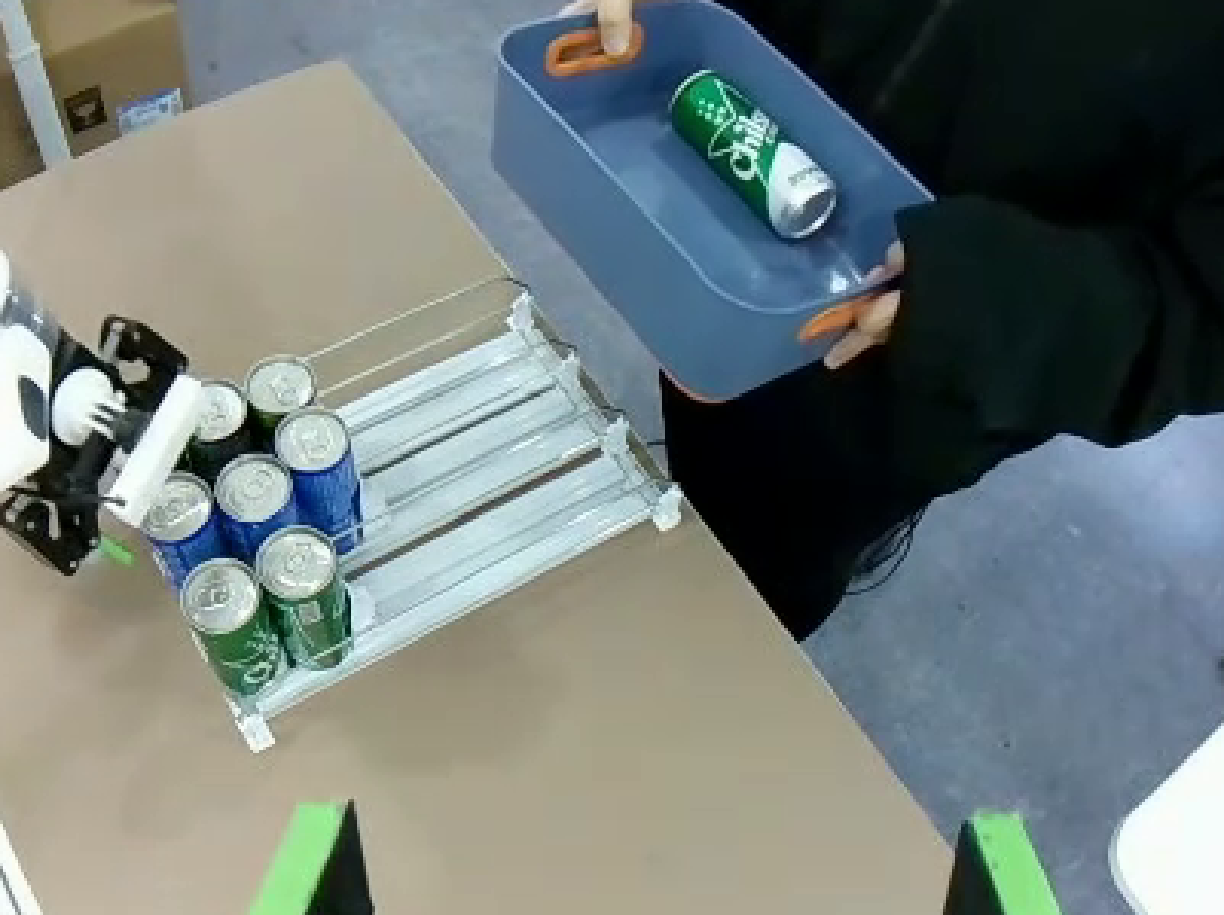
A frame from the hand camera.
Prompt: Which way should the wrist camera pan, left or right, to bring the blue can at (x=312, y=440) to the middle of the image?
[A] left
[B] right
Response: [A] left

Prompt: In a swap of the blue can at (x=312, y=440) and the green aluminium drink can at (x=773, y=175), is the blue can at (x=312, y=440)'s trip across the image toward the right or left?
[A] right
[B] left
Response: [A] right

